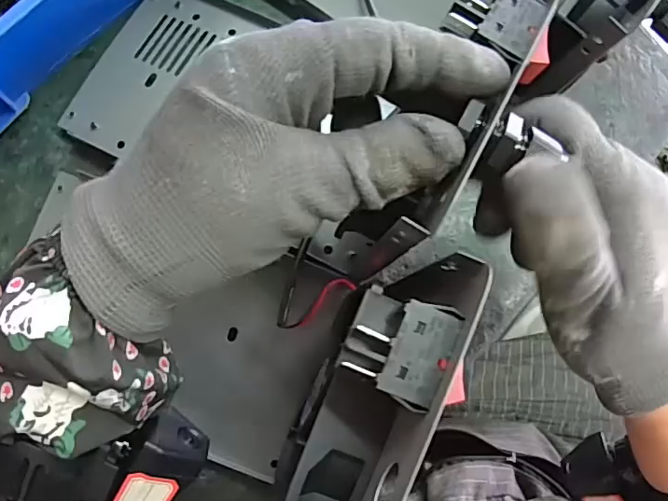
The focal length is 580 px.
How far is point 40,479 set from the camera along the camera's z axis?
0.177m

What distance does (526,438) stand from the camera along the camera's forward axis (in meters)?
0.404

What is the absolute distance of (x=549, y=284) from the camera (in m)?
0.165

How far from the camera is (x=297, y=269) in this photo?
0.982 ft

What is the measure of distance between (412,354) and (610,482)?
187 mm

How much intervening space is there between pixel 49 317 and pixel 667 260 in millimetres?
205

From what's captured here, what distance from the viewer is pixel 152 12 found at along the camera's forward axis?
0.326m

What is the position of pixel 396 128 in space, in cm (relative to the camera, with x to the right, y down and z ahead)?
(1.8, -3.6, 16.6)

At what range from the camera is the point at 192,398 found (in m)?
0.295

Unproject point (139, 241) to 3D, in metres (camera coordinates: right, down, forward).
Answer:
(-0.056, -0.004, 0.160)

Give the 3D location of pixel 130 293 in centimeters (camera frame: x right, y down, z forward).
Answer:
(-6.1, 1.1, 16.5)

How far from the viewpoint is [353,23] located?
0.528 ft

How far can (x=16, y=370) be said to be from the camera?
16.1 centimetres

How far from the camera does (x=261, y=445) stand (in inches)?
11.61
